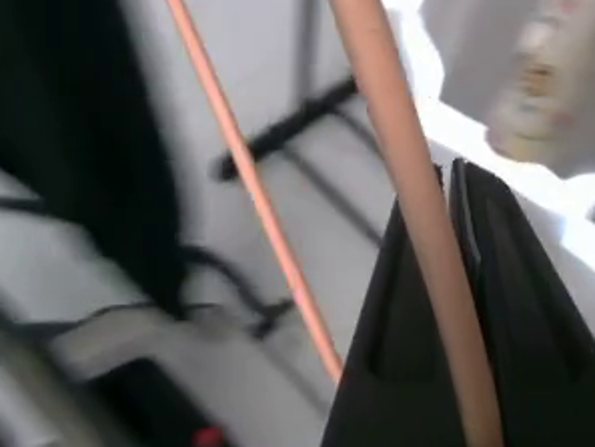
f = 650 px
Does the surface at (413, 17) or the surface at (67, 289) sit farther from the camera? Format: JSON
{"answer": "surface at (413, 17)"}
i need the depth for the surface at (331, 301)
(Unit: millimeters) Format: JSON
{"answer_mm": 1157}
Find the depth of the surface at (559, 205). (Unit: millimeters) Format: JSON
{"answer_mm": 1256}
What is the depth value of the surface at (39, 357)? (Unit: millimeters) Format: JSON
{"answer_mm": 407}
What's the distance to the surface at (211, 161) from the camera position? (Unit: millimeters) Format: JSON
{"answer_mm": 1276}
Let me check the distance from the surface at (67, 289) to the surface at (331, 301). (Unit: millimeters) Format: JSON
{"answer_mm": 452}
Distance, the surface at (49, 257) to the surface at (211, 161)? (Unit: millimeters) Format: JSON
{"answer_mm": 328}
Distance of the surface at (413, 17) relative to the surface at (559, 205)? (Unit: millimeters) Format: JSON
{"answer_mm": 545}
